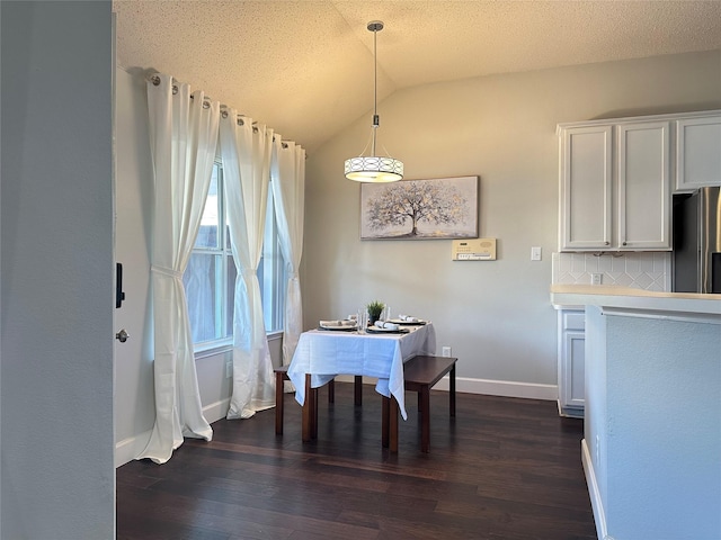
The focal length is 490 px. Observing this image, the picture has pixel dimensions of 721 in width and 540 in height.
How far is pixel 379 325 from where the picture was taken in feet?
11.3

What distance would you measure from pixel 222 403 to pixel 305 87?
2608 millimetres

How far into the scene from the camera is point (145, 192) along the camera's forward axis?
9.91 feet

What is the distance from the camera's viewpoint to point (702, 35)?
3.66 metres

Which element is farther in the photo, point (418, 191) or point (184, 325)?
point (418, 191)

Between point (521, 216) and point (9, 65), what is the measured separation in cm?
418

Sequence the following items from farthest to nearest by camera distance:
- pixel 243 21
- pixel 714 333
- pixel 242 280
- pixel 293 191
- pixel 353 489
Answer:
pixel 293 191 → pixel 242 280 → pixel 243 21 → pixel 353 489 → pixel 714 333

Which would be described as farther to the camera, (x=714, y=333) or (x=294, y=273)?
(x=294, y=273)

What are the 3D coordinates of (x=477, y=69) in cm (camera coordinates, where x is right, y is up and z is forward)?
(104, 179, 433)

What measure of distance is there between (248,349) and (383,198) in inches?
78.1

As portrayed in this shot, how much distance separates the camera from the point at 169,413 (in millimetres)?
3023

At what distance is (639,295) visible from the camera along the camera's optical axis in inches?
65.9

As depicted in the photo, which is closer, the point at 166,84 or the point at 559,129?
the point at 166,84

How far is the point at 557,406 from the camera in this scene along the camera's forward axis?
13.3 feet

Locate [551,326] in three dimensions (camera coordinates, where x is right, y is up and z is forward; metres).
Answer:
(1.68, -0.50, 4.28)

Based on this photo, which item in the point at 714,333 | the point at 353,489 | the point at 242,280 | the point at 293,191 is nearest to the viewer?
the point at 714,333

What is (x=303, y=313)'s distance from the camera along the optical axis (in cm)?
515

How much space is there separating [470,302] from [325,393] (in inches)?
62.8

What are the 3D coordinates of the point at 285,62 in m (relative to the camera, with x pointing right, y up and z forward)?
(-0.55, 1.51, 3.54)

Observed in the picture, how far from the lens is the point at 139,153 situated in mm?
2967

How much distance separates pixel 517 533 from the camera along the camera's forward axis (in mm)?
2088

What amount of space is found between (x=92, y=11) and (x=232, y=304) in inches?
133

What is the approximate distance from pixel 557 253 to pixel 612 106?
4.37 feet
